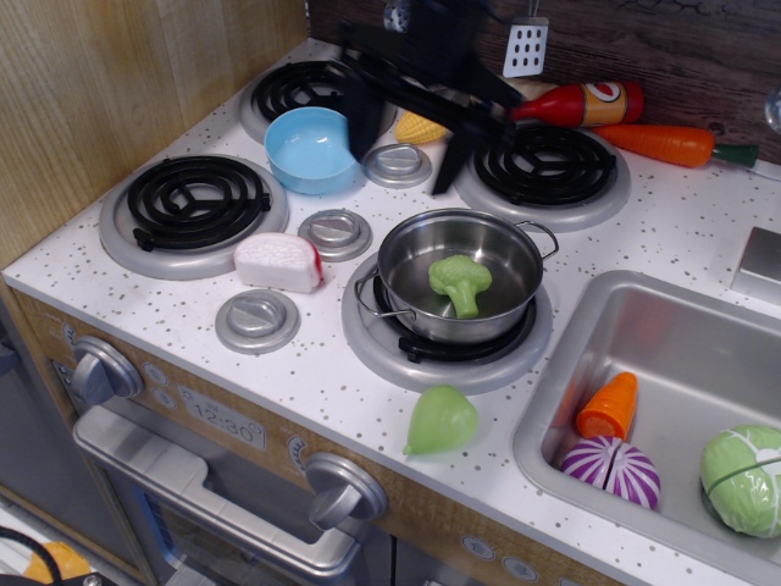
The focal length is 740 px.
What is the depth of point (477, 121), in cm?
36.9
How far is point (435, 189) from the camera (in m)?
0.40
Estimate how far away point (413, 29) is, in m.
0.35
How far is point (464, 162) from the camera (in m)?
0.38
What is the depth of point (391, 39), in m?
0.38
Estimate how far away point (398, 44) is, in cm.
37.5
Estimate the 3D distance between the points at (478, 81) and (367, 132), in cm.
7.4
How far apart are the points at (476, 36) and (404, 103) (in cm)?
4.9
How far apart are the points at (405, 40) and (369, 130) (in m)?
0.07
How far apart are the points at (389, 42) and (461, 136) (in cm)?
6.0
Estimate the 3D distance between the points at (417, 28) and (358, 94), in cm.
5.0
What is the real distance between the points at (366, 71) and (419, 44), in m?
0.04
